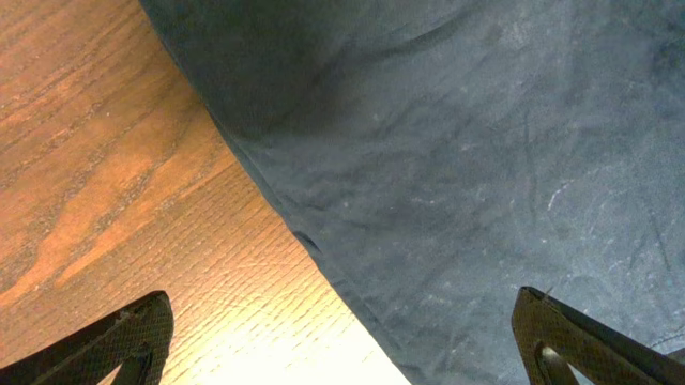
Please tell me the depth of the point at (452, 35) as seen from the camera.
0.208m
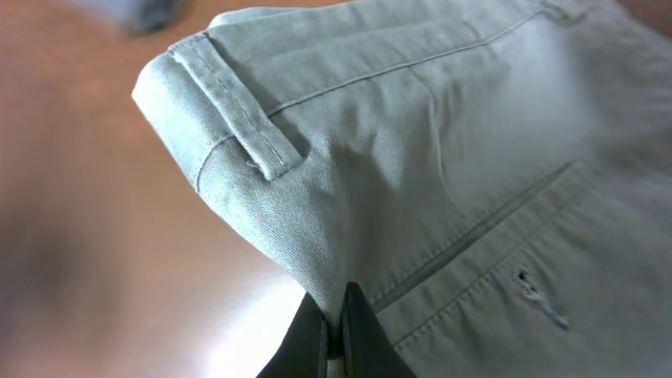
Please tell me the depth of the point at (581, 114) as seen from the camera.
0.179m
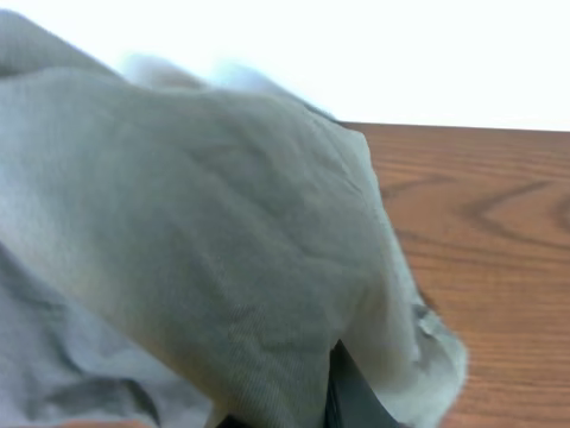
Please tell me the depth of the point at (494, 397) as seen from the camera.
0.310m
